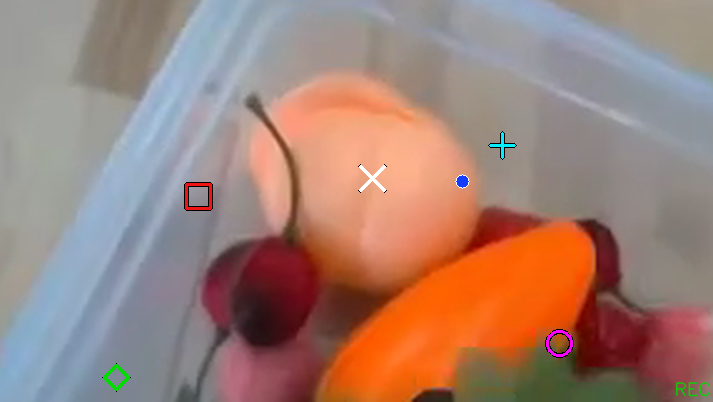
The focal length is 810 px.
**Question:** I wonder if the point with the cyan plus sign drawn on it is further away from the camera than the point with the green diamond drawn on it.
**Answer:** Yes.

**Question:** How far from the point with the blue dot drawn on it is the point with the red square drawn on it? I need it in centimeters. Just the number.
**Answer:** 8.1

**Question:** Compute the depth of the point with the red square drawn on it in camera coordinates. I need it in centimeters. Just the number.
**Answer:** 24.7

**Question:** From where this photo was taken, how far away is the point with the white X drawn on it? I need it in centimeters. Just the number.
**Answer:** 20.1

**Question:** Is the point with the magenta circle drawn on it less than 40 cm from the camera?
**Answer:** Yes.

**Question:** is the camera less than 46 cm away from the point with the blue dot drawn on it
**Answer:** Yes.

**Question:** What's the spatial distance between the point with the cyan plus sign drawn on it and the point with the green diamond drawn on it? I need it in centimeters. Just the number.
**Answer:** 13.7

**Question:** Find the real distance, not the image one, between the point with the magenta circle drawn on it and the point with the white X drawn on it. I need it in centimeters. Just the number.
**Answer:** 6.0

